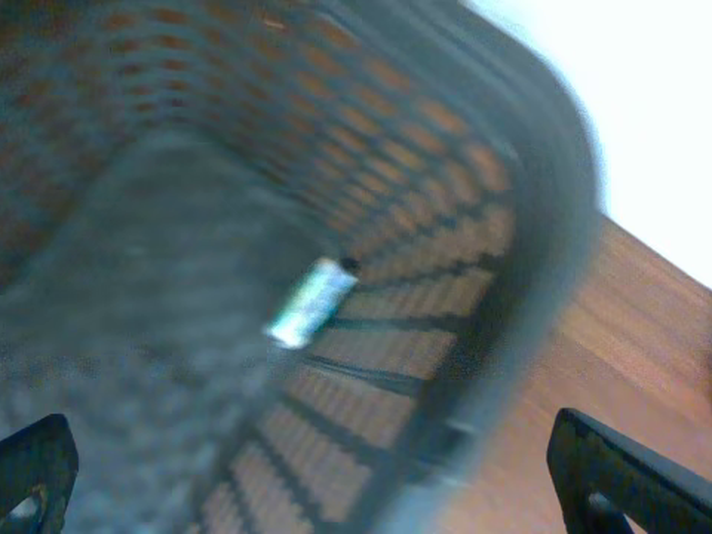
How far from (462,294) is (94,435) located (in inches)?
12.12

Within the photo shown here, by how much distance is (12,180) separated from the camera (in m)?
0.285

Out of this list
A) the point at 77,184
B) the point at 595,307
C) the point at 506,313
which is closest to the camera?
the point at 506,313

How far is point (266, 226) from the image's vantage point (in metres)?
0.424

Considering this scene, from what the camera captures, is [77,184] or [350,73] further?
[77,184]

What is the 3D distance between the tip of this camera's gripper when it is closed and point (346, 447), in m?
0.153

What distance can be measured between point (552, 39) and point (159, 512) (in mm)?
509

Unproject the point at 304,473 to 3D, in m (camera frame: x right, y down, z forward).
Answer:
(-0.028, 0.111, 0.256)

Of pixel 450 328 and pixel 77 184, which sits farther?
pixel 77 184

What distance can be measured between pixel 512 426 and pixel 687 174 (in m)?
0.294

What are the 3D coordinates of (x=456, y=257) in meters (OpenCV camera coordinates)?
(0.053, -0.005, 0.262)

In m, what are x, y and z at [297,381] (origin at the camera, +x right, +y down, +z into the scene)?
(-0.046, 0.089, 0.370)

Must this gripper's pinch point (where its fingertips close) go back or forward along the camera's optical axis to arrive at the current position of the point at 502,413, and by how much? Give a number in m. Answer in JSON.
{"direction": "forward", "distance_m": 0.090}

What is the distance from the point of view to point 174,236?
0.401 meters

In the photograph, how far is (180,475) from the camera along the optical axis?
37.3 centimetres

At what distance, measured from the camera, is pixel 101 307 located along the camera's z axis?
377 millimetres

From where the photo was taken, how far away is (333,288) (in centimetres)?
37.9

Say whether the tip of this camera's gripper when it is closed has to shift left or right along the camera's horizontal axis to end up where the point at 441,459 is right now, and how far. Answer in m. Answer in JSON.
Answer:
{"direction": "right", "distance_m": 0.040}

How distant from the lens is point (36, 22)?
0.225m

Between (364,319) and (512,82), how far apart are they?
0.600 ft

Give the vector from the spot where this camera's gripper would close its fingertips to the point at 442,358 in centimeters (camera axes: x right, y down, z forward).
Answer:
(4.7, 0.7, 12.3)

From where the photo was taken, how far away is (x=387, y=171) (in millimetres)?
304

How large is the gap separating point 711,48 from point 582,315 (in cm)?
27.2

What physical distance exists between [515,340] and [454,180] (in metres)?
0.100

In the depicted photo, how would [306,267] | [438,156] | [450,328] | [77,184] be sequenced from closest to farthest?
1. [450,328]
2. [438,156]
3. [77,184]
4. [306,267]

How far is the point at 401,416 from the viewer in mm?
214

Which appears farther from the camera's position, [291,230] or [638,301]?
[638,301]
